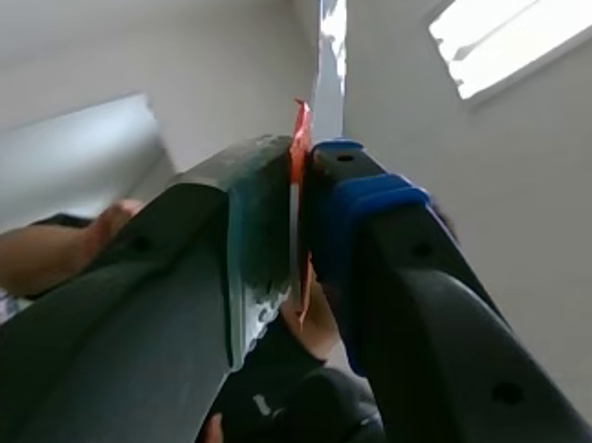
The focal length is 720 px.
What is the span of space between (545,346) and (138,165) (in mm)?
1593

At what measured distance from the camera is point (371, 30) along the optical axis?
7.342 ft

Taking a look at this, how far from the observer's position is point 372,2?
2.172m

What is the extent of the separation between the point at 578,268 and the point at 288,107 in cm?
119.8

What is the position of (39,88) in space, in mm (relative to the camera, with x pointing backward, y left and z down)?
(-2387, 830, -436)

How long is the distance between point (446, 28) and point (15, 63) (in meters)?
1.366

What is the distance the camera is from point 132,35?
2456 millimetres

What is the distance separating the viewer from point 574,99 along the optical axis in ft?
5.445

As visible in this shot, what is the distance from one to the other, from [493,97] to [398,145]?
20.23 inches

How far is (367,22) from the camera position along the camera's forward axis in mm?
2240

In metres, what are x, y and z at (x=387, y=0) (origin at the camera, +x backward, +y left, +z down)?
(-2.113, -0.278, -0.671)

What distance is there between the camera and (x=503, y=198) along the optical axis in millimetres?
2015

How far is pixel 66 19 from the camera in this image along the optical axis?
7.087 feet

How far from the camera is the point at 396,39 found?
214.3cm

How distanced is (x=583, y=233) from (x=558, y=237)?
0.303ft

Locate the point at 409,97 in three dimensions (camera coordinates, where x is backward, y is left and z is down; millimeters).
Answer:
(-2211, -358, -389)

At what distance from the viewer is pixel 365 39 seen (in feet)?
7.500

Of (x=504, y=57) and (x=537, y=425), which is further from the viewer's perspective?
(x=504, y=57)

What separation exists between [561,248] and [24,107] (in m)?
1.716
